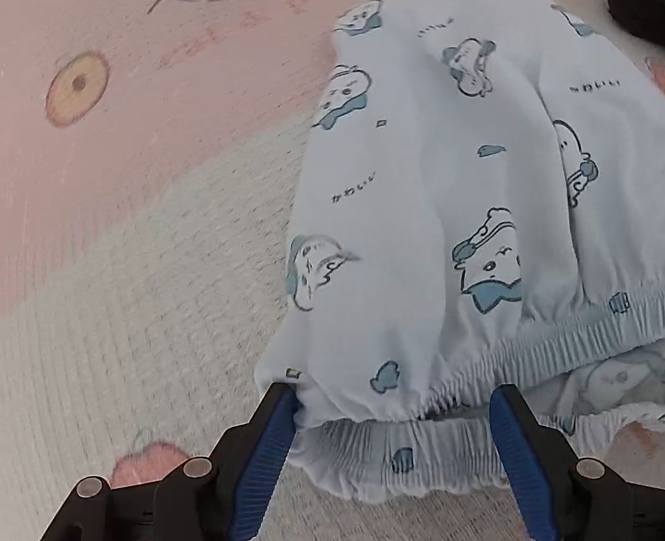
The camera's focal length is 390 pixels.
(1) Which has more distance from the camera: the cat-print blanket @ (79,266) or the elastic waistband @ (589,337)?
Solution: cat-print blanket
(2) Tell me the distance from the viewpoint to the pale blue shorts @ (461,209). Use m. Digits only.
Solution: 0.128
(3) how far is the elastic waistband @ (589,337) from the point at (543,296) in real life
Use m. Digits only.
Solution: 0.021
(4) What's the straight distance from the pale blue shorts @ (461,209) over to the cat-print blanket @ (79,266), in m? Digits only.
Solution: 0.189
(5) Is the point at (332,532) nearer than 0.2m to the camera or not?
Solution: yes
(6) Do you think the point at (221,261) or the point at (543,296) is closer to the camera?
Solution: point at (543,296)
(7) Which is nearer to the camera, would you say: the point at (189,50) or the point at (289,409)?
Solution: point at (289,409)
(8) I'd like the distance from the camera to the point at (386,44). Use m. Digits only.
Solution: 0.159
